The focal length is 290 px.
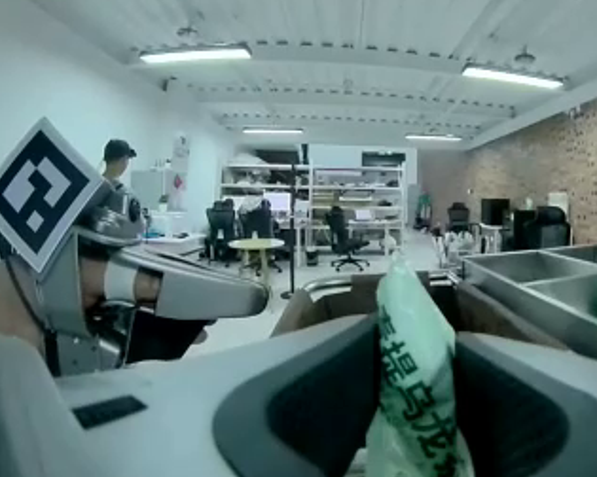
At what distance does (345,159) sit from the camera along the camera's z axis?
478.5cm

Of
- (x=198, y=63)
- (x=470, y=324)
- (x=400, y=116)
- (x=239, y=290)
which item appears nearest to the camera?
(x=239, y=290)

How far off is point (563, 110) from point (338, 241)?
3.771 meters

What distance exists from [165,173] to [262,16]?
219.0 centimetres

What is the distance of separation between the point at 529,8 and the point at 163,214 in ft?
13.285

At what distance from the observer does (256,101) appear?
14.102 ft

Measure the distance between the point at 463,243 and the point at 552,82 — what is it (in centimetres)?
251.7

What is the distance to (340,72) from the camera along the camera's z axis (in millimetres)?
3314

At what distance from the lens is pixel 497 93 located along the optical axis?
302.0cm

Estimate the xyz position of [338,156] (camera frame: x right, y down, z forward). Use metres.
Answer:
(0.633, -1.410, 4.795)

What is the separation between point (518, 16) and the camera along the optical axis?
1.415 m

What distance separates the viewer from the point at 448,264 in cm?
371.5

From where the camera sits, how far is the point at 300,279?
4.275 m

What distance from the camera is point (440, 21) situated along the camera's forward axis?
1845 millimetres

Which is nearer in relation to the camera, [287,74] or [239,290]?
[239,290]

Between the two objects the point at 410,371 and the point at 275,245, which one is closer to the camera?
the point at 410,371

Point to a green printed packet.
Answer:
(416, 430)

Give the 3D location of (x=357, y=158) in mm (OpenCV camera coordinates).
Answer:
(961, -1384, 4748)
